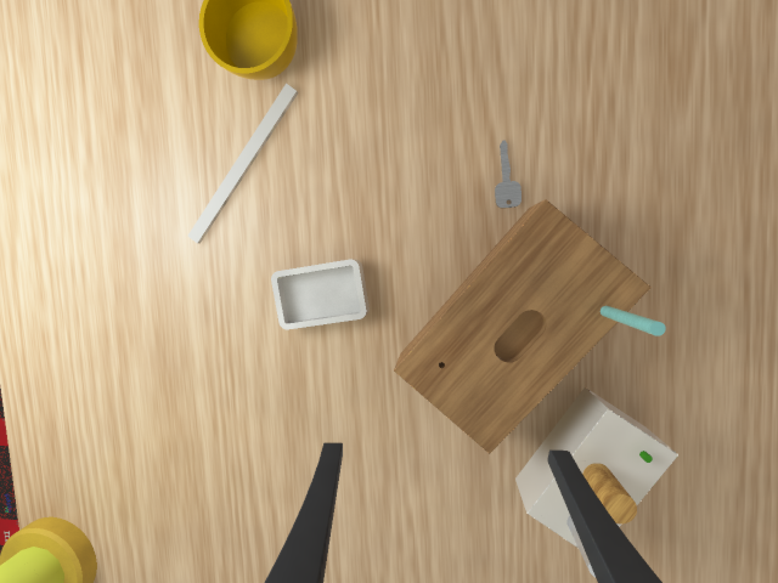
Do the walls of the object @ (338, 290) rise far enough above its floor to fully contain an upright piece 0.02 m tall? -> no
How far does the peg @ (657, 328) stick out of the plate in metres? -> approx. 0.07 m
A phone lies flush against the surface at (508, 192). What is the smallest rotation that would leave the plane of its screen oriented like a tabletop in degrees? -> approx. 0 degrees
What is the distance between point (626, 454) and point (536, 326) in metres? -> approx. 0.11 m
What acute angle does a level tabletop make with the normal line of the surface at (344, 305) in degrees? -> approx. 90 degrees
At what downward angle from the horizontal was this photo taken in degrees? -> approx. 81 degrees
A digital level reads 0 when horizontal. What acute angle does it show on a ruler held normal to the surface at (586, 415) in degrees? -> approx. 0 degrees
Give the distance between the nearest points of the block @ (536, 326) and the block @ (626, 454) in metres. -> approx. 0.04 m
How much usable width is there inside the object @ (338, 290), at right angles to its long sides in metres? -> approx. 0.04 m
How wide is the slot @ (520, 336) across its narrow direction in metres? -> approx. 0.02 m
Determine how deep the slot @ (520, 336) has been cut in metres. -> approx. 0.01 m
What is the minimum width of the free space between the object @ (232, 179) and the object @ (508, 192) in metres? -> approx. 0.17 m
